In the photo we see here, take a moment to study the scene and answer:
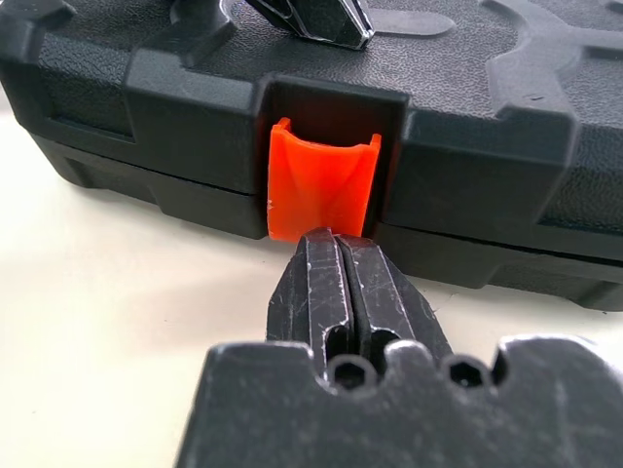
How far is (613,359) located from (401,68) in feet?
0.36

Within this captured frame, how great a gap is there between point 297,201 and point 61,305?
0.303 ft

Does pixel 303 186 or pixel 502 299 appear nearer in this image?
pixel 303 186

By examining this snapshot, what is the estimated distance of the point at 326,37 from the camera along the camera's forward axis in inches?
4.35

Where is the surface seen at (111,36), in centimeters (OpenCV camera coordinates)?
(-5.6, -5.6, 10.9)

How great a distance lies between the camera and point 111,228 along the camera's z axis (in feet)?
0.50

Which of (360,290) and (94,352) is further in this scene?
(94,352)

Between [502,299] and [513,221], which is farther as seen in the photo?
[502,299]

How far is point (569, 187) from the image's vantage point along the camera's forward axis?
87 mm

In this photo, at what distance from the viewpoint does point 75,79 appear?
4.15 inches

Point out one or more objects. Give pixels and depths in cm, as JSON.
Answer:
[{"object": "orange latch", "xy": [323, 177], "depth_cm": 9.4}]

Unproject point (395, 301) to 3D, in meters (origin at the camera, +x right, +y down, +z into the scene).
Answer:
(0.015, 0.012, 0.065)

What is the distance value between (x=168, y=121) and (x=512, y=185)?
88mm

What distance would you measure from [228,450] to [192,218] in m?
0.11

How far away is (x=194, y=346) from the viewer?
12.0cm

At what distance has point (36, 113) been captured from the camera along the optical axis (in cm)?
11.8

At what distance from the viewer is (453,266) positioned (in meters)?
0.11

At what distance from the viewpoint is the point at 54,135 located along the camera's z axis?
0.12 m
